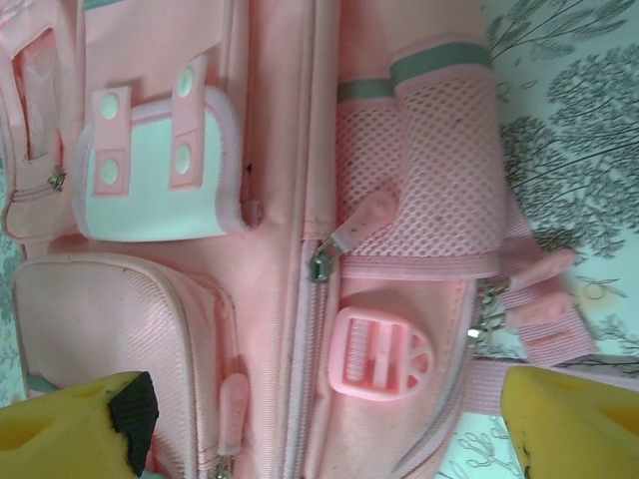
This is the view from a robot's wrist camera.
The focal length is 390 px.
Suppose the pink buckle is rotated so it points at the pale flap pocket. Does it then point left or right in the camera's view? Left
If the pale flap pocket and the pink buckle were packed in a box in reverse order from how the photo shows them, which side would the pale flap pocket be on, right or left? Right
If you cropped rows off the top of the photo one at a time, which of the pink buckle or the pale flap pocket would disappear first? The pale flap pocket
